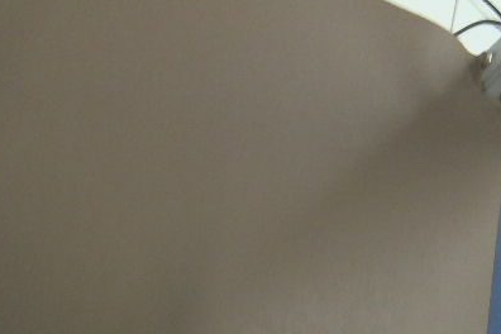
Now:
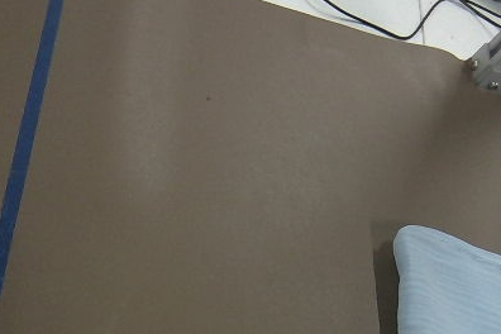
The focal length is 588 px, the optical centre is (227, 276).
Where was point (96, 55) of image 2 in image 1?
out of view
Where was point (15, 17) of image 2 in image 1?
out of view
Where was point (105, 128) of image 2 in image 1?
out of view
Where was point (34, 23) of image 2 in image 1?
out of view
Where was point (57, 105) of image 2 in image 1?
out of view
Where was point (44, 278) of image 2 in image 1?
out of view
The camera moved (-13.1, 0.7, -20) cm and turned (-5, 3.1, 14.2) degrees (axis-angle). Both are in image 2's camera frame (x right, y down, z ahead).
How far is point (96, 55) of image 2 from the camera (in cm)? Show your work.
Match in image 1: out of view, so can't triangulate
Estimated depth ≈ 42.6 cm
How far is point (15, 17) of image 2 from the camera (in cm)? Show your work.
Match in image 1: out of view, so can't triangulate
Estimated depth ≈ 41.7 cm
